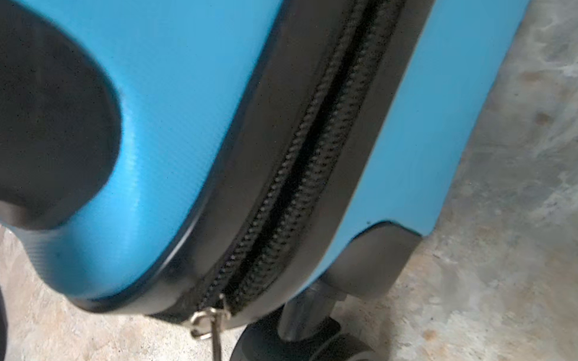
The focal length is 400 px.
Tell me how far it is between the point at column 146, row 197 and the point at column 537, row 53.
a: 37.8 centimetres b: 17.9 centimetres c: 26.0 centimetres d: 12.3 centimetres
b
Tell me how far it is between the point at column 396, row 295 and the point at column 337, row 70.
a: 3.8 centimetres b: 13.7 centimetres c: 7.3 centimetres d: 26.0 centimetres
b
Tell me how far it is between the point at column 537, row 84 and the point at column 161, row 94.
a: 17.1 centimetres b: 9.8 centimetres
a
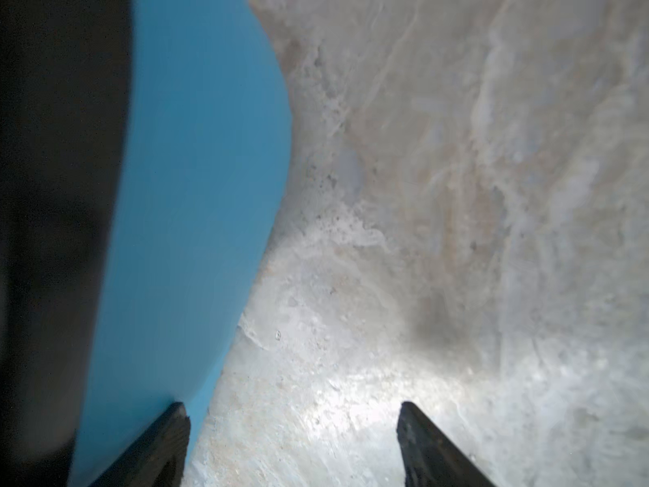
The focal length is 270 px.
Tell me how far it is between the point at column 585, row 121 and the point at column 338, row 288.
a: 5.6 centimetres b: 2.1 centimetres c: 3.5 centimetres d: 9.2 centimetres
d
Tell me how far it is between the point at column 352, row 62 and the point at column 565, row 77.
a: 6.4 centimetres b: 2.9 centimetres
a
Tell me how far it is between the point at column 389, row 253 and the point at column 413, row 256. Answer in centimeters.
0.9 centimetres
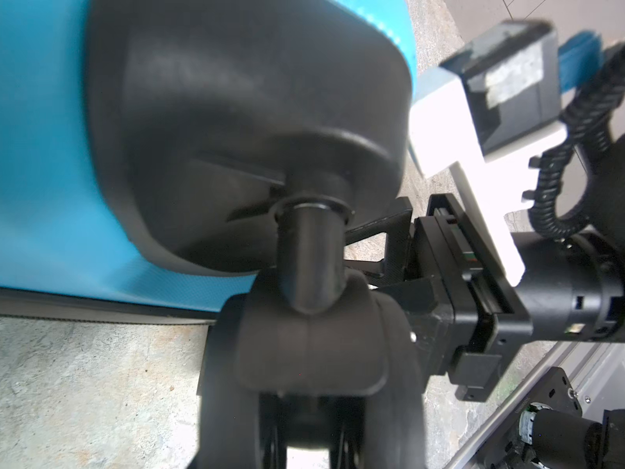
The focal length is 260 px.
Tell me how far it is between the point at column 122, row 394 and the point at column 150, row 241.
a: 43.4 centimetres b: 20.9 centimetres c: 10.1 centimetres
b
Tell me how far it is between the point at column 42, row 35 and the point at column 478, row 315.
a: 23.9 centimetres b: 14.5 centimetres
b
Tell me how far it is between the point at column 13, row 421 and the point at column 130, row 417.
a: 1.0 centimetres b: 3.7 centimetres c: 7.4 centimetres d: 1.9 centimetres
c
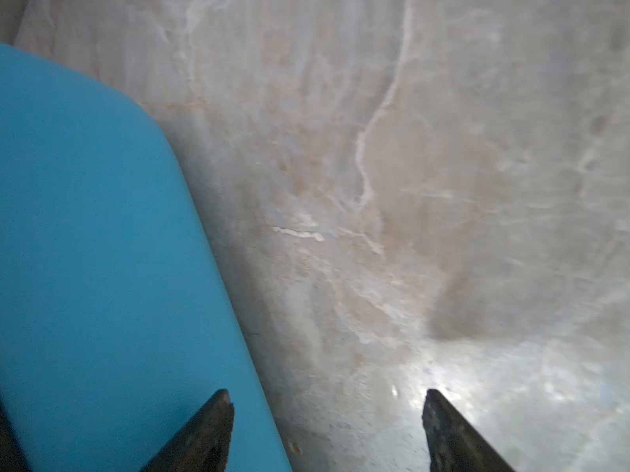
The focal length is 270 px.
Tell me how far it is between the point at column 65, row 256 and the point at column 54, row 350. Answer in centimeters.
2.5 centimetres
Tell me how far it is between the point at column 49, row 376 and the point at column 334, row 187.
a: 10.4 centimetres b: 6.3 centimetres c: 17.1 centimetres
a
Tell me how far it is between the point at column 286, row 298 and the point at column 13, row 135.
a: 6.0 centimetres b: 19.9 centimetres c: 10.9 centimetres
c
